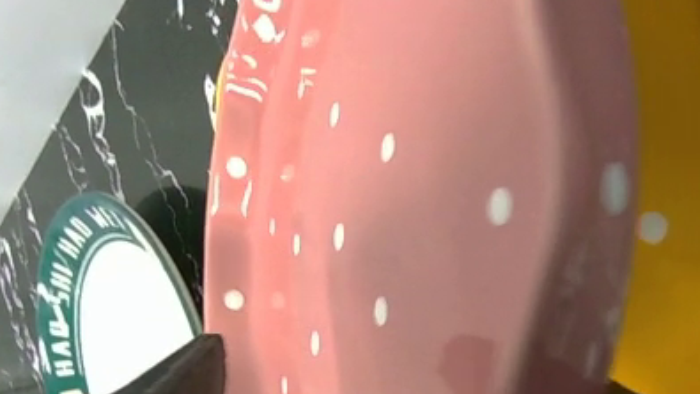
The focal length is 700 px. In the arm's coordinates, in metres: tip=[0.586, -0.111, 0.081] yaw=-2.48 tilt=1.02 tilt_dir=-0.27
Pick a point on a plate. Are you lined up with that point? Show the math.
Plate: pixel (117, 311)
Where the gripper would land if it went straight down: (538, 308)
Error right in the image ≈ -0.255 m
Error up in the image ≈ -0.032 m
Image right, in the arm's axes = (cos(yaw), sin(yaw)) = (cos(-2.48), sin(-2.48)) = (-0.789, -0.614)
Image up, in the arm's axes = (-sin(yaw), cos(yaw)) = (0.614, -0.789)
Move = error right × image right + error up × image up = -0.255 × (-0.789, -0.614) + (-0.032) × (0.614, -0.789) = (0.182, 0.182) m
Target = tip + move = (0.586, -0.111) + (0.182, 0.182) = (0.768, 0.071) m
Length of the move = √(0.182² + 0.182²) = 0.257 m
Lined up (within 0.02 m)? 0.257 ≥ 0.02, so no
